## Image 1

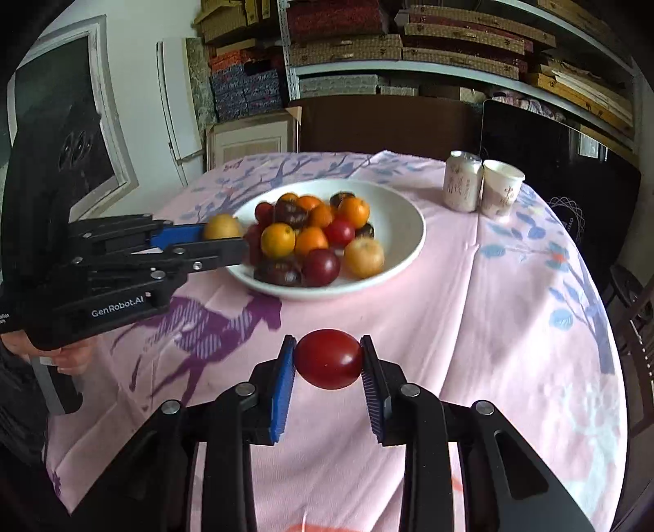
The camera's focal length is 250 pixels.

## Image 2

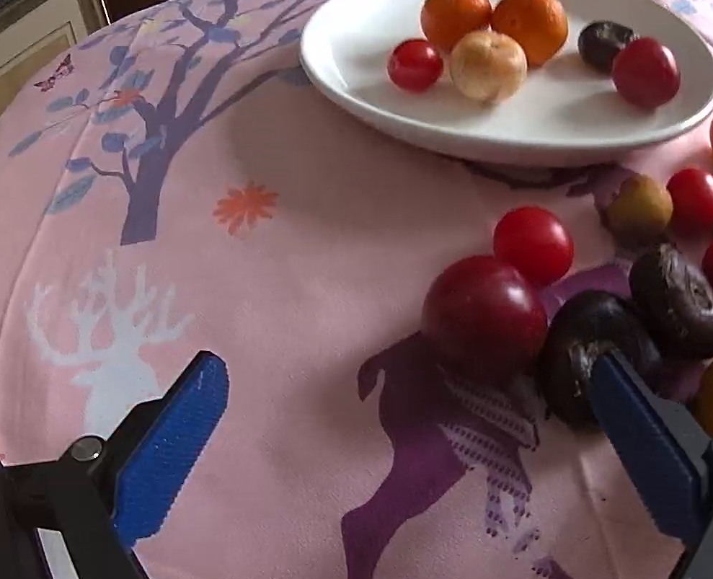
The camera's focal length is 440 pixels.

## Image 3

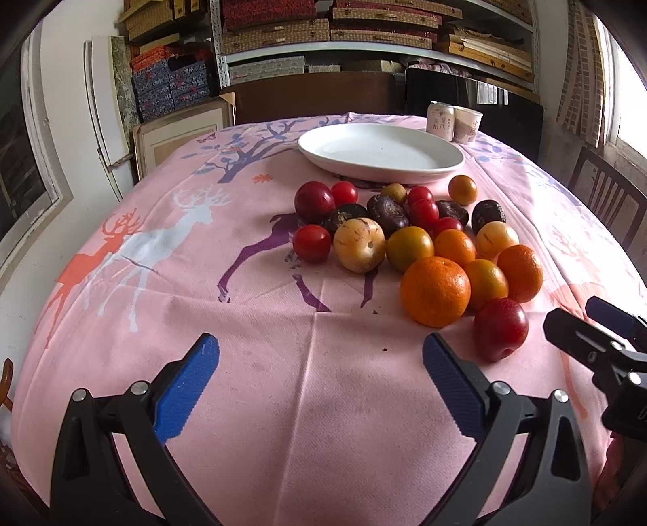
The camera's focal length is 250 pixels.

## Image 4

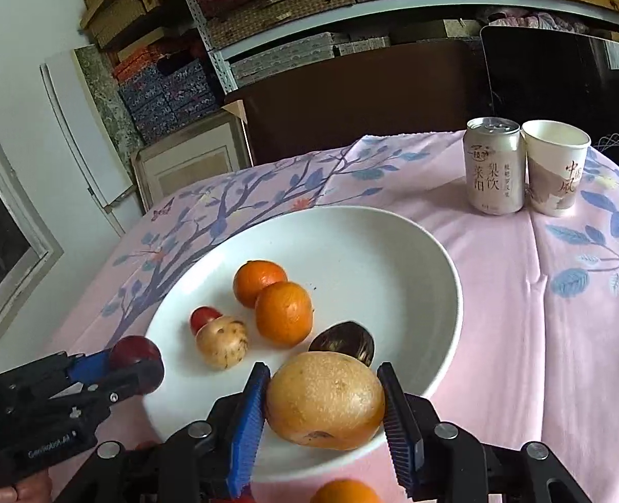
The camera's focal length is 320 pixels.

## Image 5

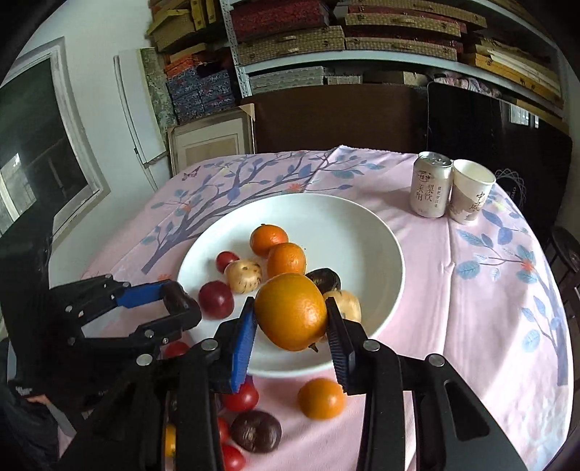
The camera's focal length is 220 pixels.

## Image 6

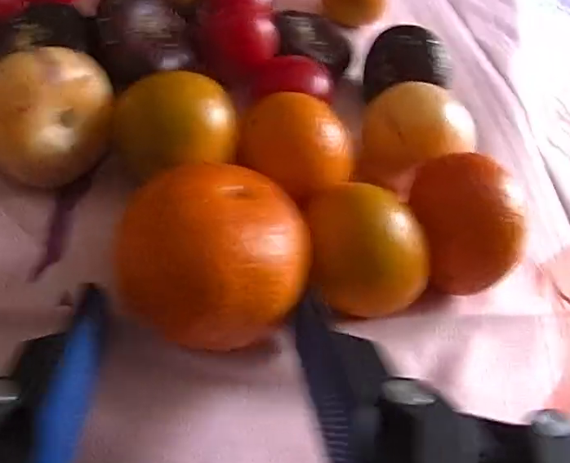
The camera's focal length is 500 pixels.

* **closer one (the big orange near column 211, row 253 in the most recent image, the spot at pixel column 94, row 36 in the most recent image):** big orange near column 211, row 253 in the most recent image
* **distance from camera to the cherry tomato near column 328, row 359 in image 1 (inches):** 4.0
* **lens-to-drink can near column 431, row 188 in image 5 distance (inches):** 10.3
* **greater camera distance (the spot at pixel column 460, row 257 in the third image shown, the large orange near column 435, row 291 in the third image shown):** spot at pixel column 460, row 257 in the third image shown
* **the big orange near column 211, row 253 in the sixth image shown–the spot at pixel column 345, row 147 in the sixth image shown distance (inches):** 2.6
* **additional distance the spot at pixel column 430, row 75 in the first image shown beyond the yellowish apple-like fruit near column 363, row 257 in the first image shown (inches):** 22.3
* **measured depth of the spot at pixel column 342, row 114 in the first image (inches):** 39.9
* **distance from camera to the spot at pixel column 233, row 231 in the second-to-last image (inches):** 12.3
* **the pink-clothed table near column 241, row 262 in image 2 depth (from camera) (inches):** 7.5
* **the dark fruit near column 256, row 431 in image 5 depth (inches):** 5.1
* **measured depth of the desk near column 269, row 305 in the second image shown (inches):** 7.0
